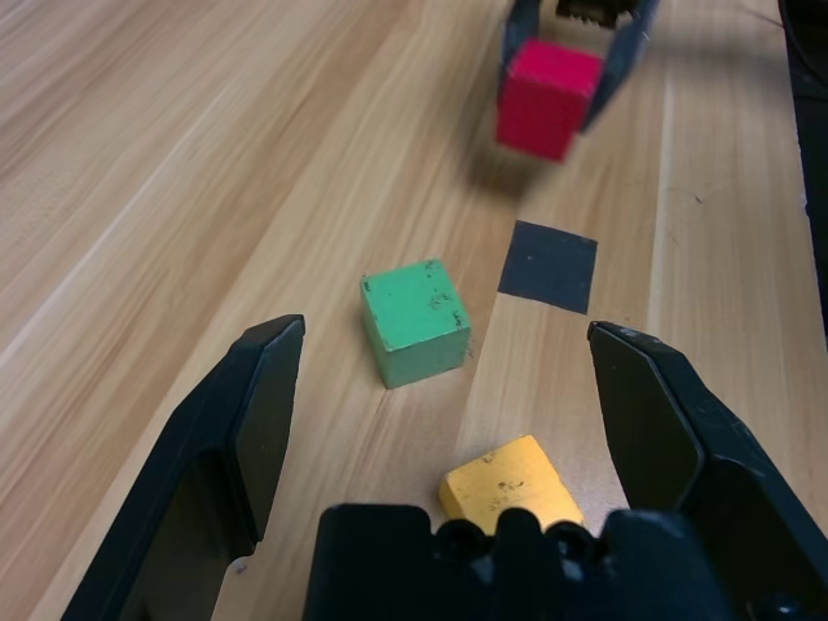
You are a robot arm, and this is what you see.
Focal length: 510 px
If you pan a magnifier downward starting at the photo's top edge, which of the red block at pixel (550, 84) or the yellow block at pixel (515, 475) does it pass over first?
The red block.
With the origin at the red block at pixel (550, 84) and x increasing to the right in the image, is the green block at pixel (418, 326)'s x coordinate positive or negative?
Negative.
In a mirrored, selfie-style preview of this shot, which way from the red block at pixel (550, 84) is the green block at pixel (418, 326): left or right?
Right.
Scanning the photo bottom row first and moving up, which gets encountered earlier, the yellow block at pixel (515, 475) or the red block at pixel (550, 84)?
The yellow block.
